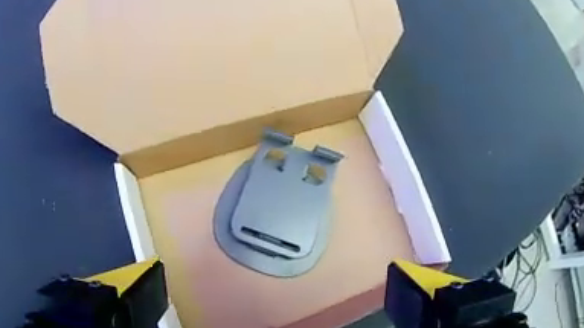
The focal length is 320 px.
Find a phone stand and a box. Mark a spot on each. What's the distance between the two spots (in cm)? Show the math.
Phone stand: at (278, 217), depth ≈ 21.1 cm
Box: at (403, 192), depth ≈ 23.0 cm
Offset across the image ≈ 9.6 cm
Depth offset = 23.0 - 21.1 = 1.9 cm
Distance = √(offset across the image² + depth offset²) = √(9.6² + 1.9²) = 9.8 cm
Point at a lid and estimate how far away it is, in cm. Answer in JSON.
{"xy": [212, 20], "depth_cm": 19.7}
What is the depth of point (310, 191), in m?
0.220
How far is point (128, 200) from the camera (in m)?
0.186
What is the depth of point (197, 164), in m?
0.235
